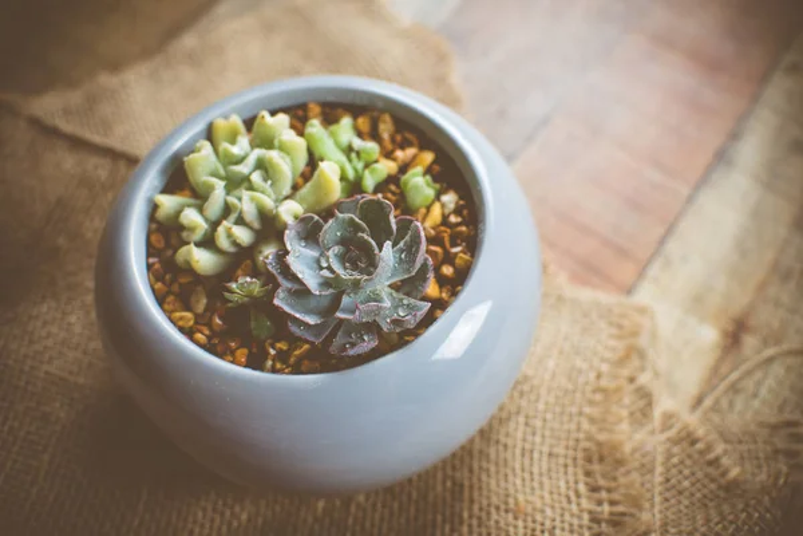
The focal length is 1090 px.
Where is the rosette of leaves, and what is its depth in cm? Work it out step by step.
Position in the image: (352, 275)
Opposite edges: (277, 307), (426, 241)
Size in pixels = sqrt((426 - 277)**2 + (307 - 241)**2) = 163 px
Actual size ~ 5.0 cm
Depth = focal length * actual size / size in pixels = 1090 * 5.0 / 163 = 33.4 cm
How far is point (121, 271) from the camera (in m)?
0.349
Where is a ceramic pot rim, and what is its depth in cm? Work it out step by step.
Position in the image: (285, 98)
Opposite edges: (125, 256), (462, 136)
Size in pixels = sqrt((462 - 125)**2 + (256 - 136)**2) = 358 px
Actual size ~ 12.2 cm
Depth = focal length * actual size / size in pixels = 1090 * 12.2 / 358 = 37.1 cm
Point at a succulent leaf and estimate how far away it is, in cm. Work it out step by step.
Position in the image: (408, 251)
Opposite edges: (399, 280), (416, 221)
Size in pixels = sqrt((416 - 399)**2 + (280 - 221)**2) = 61 px
Actual size ~ 1.9 cm
Depth = focal length * actual size / size in pixels = 1090 * 1.9 / 61 = 34.0 cm
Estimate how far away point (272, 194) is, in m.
0.360
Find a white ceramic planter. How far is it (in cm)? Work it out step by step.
Position in the image: (345, 402)
Opposite edges: (117, 370), (538, 290)
Size in pixels = sqrt((538 - 117)**2 + (370 - 290)**2) = 429 px
Actual size ~ 13.5 cm
Depth = focal length * actual size / size in pixels = 1090 * 13.5 / 429 = 34.3 cm
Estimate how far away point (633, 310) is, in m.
0.459
